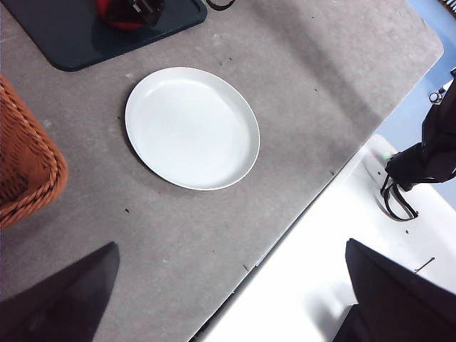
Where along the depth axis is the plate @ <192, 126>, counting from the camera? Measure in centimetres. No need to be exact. 45
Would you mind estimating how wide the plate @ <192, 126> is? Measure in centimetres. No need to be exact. 19
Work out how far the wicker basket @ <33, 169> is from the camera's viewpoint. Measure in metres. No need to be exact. 0.32
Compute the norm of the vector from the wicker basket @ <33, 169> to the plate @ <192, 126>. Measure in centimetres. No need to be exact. 20
